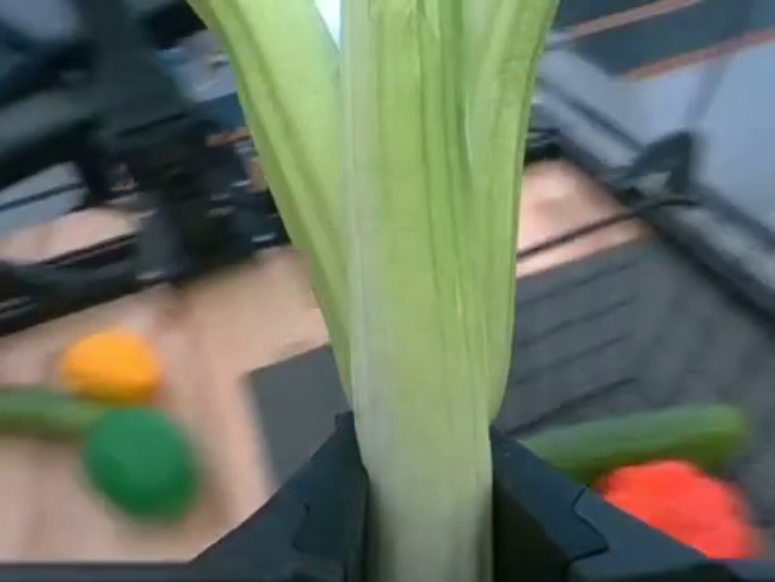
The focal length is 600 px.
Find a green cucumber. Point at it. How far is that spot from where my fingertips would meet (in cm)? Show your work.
Where the fingertips would meet: at (422, 436), depth ~ 10.9 cm
Green cucumber: at (41, 412), depth ~ 42.9 cm
Ahead = object depth - fingertip depth = 42.9 - 10.9 = 32.0 cm
Right of the fingertips ~ -24.5 cm
Down from the fingertips ~ 3.7 cm
Distance = sqrt(ahead**2 + right**2 + down**2) = sqrt(32.0**2 + (-24.5)**2 + 3.7**2) = 40.5 cm
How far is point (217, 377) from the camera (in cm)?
46.5
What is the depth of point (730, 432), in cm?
32.6
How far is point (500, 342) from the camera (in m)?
0.093
